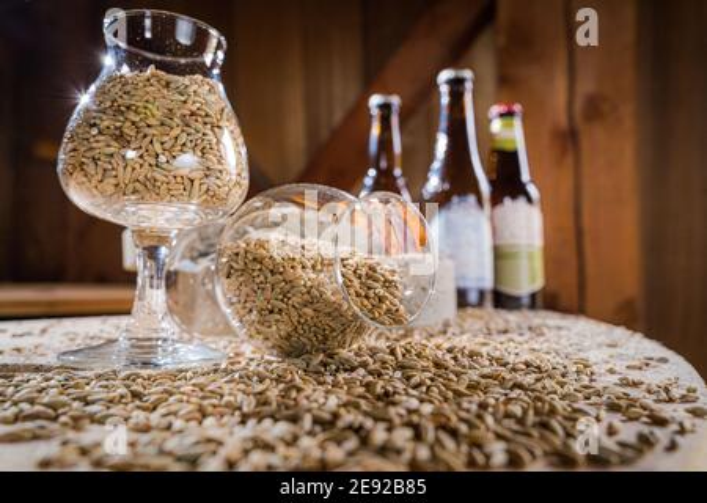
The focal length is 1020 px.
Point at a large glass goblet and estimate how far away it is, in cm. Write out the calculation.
Location: (153, 164)
Endpoints: (143, 365), (162, 13)
Size in the image = sqrt((162 - 143)**2 + (365 - 13)**2) = 353 px
Physical size ~ 19.0 cm
Depth = focal length * physical size / size in the image = 1020 * 19.0 / 353 = 54.9 cm
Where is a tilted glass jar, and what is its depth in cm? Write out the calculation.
Location: (322, 268)
Endpoints: (217, 279), (432, 255)
Size in the image = sqrt((432 - 217)**2 + (279 - 255)**2) = 216 px
Physical size ~ 11.3 cm
Depth = focal length * physical size / size in the image = 1020 * 11.3 / 216 = 53.4 cm
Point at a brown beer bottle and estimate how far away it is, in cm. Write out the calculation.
Location: (461, 192)
Endpoints: (448, 69), (473, 305)
Size in the image = sqrt((473 - 448)**2 + (305 - 69)**2) = 237 px
Physical size ~ 18.8 cm
Depth = focal length * physical size / size in the image = 1020 * 18.8 / 237 = 80.9 cm
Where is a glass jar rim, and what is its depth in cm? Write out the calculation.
Location: (151, 54)
Endpoints: (104, 25), (227, 43)
Size in the image = sqrt((227 - 104)**2 + (43 - 25)**2) = 124 px
Physical size ~ 6.8 cm
Depth = focal length * physical size / size in the image = 1020 * 6.8 / 124 = 55.9 cm
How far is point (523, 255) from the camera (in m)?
0.795
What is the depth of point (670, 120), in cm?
99.6
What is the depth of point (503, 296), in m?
0.816
